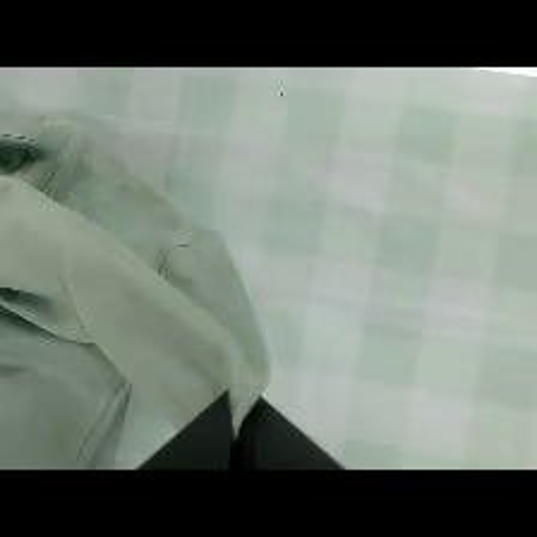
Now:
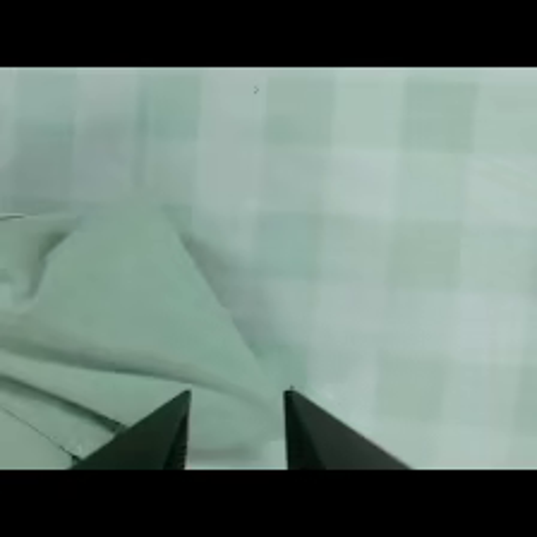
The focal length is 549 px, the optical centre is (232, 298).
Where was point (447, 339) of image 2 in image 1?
[425, 311]
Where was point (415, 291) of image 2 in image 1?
[402, 268]
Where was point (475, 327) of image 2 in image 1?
[450, 303]
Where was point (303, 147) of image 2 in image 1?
[320, 140]
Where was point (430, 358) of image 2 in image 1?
[410, 326]
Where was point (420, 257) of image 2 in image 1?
[408, 240]
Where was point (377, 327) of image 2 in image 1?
[367, 295]
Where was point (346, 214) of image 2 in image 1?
[350, 198]
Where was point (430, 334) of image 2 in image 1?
[411, 305]
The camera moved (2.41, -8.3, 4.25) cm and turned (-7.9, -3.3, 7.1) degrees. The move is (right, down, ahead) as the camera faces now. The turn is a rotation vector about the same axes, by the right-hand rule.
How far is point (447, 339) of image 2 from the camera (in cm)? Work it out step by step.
Match in image 1: (425, 311)
Lens distortion: small
Corrected for the turn = (425, 311) rotated by (7.9, 3.3, -7.1) degrees = (459, 208)
Shift in y = 208 − 339 = -131 px
Pixels from centre = 208 − 298 = -90 px
Depth = (focal length × move down − pixels from centre × move ahead) / shift = (549 × (-8.3) − (-90) × 4.25) / (-131) = (-4556.7 − (-382.5)) / (-131) = -4174.2 / (-131) = 31.9 cm
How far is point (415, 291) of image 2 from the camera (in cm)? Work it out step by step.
Match in image 1: (402, 268)
Lens distortion: small
Corrected for the turn = (402, 268) rotated by (7.9, 3.3, -7.1) degrees = (431, 166)
Shift in y = 166 − 291 = -125 px
Pixels from centre = 166 − 298 = -132 px
Depth = (focal length × move down − pixels from centre × move ahead) / shift = (549 × (-8.3) − (-132) × 4.25) / (-125) = (-4556.7 − (-561)) / (-125) = -3995.7 / (-125) = 32.0 cm
